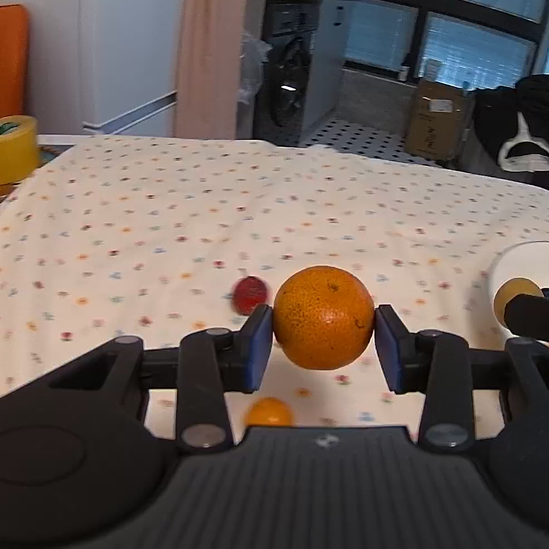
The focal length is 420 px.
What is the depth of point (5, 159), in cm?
33.2
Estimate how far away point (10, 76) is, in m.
0.678
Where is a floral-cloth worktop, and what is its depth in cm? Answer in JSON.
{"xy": [163, 223], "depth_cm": 33.4}
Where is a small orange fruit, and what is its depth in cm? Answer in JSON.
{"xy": [269, 412], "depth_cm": 18.7}
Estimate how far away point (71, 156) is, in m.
0.388
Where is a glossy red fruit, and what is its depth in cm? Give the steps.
Position in the image: (249, 294)
Edge pixels: (232, 306), (265, 282)
Size in pixels = √((265 - 232)² + (306 - 282)²) = 41 px
True size ≈ 2.7 cm
Distance = focal length × true size / size in pixels = 420 × 2.7 / 41 = 27.7 cm
